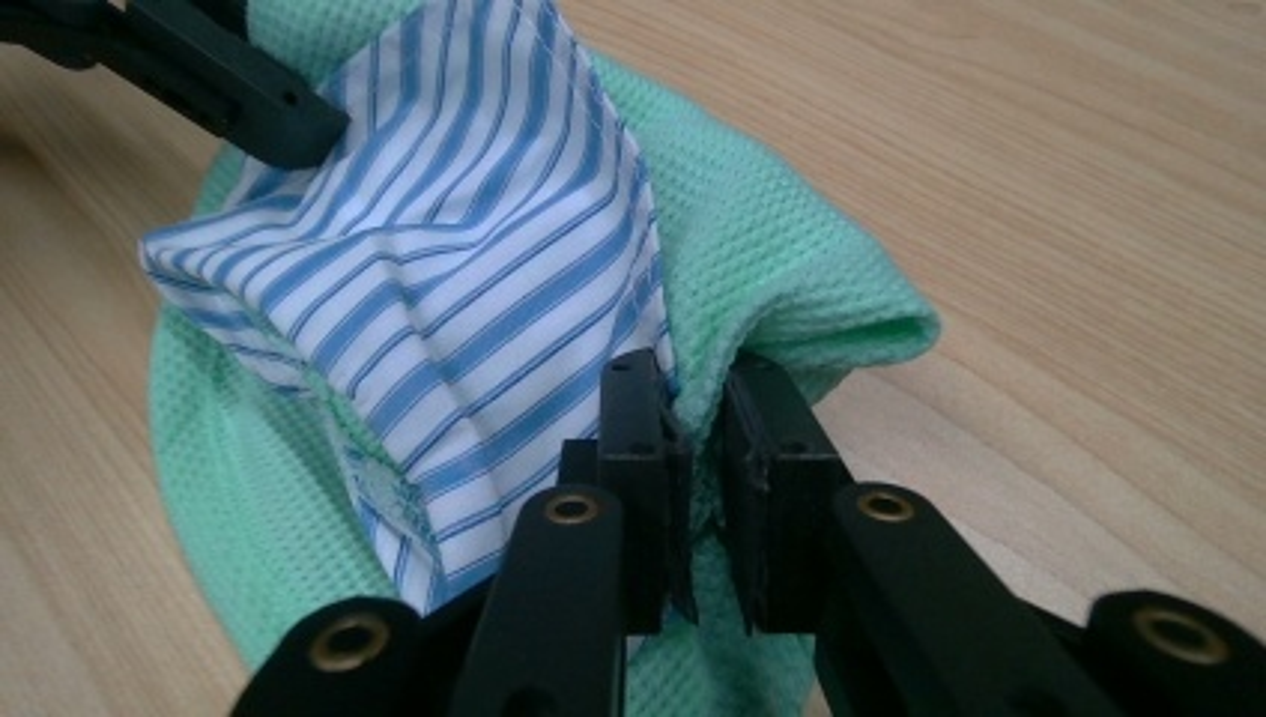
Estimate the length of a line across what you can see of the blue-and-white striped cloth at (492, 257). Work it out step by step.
Physical size ≈ 6.0 cm
Opposite edges: (332, 387), (635, 144)
Apparent size = √((635 - 332)² + (387 - 144)²) = 388 px
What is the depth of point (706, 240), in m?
0.094
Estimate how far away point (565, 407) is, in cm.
10.0
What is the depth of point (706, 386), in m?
0.087
